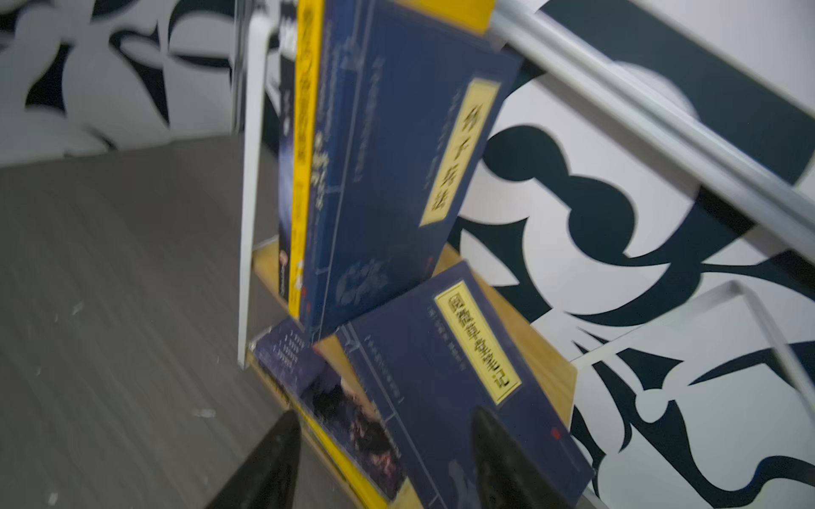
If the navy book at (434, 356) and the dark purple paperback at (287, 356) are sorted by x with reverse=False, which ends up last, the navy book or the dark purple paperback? The navy book.
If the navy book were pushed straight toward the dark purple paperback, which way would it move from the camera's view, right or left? Left.
